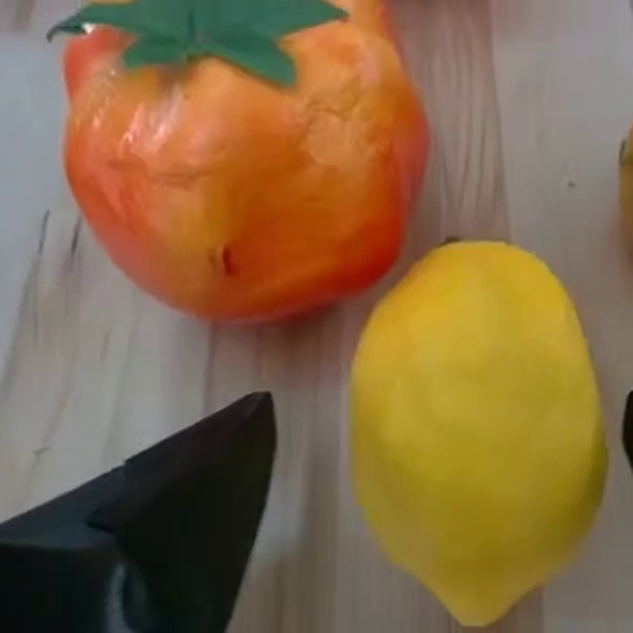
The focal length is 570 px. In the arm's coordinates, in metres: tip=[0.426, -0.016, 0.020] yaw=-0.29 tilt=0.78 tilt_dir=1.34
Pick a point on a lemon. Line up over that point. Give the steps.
Lemon: pixel (480, 449)
Where the gripper would land: (450, 422)
Gap right in the picture ≈ 0.004 m
Gap up in the picture ≈ -0.008 m
Picture right, in the arm's axes = (cos(yaw), sin(yaw)) = (cos(-0.29), sin(-0.29)) = (0.958, -0.286)
Picture up, in the arm's axes = (-sin(yaw), cos(yaw)) = (0.286, 0.958)
Move = gap right × picture right + gap up × picture up = 0.004 × (0.958, -0.286) + (-0.008) × (0.286, 0.958) = (0.002, -0.009) m
Target = tip + move = (0.426, -0.016) + (0.002, -0.009) = (0.428, -0.025) m
Distance to move = √(0.002² + (-0.009)²) = 0.009 m
Lined up before the move (within 0.02 m)? 0.009 < 0.02, so yes
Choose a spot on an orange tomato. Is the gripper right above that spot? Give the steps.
Orange tomato: pixel (245, 178)
Where the gripper would land: (450, 422)
Gap right in the picture ≈ -0.035 m
Gap up in the picture ≈ 0.036 m
Picture right, in the arm's axes = (cos(yaw), sin(yaw)) = (cos(-0.29), sin(-0.29)) = (0.958, -0.286)
Picture up, in the arm's axes = (-sin(yaw), cos(yaw)) = (0.286, 0.958)
Move = gap right × picture right + gap up × picture up = -0.035 × (0.958, -0.286) + 0.036 × (0.286, 0.958) = (-0.023, 0.044) m
Target = tip + move = (0.426, -0.016) + (-0.023, 0.044) = (0.403, 0.028) m
Distance to move = √((-0.023)² + 0.044²) = 0.050 m
Lined up (within 0.02 m)? 0.050 ≥ 0.02, so no
